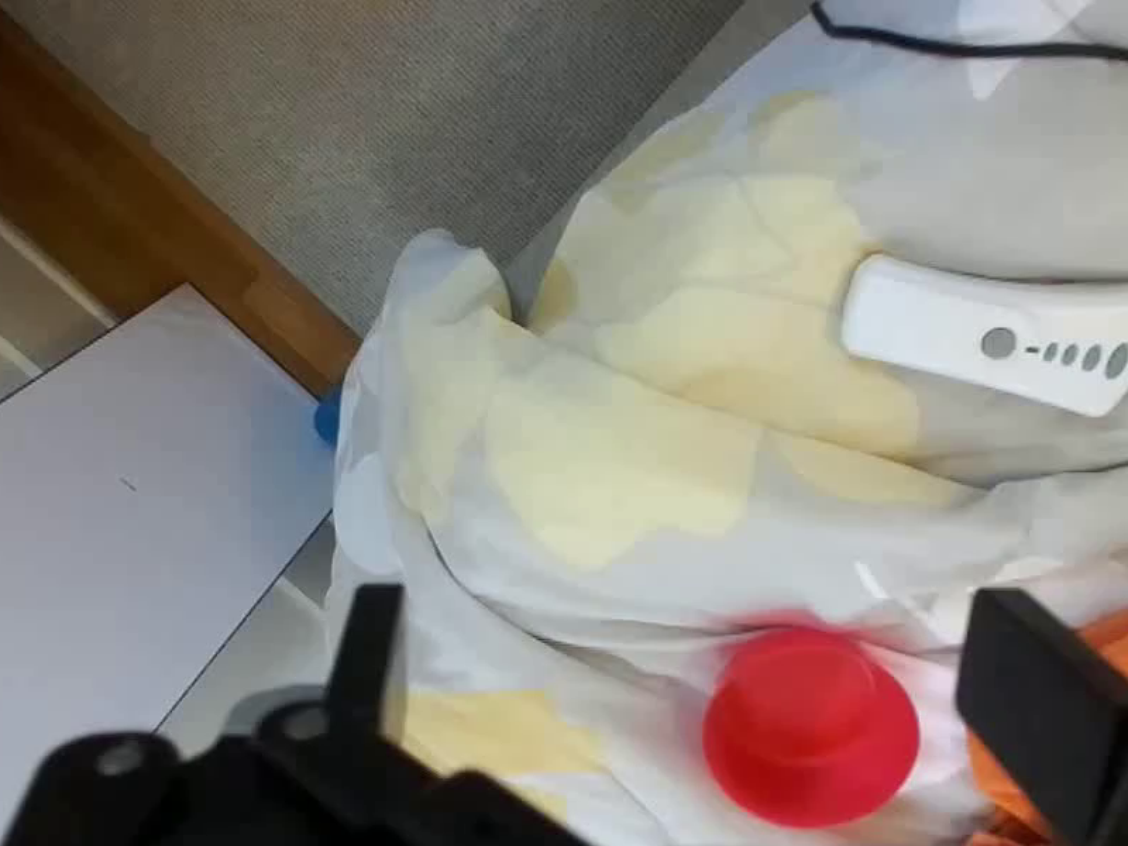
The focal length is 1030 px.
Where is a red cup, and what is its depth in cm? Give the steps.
Position in the image: (811, 731)
Edges: (716, 689), (907, 774)
Apparent size = √((907 - 716)² + (774 - 689)²) = 209 px
Real size ≈ 11.5 cm
Distance = focal length · real size / apparent size = 1030 · 11.5 / 209 = 56.7 cm
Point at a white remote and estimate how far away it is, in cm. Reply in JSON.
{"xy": [1037, 340], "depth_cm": 48.0}
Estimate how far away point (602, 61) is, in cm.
116.9
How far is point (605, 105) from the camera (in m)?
1.191
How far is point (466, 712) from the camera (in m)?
0.663
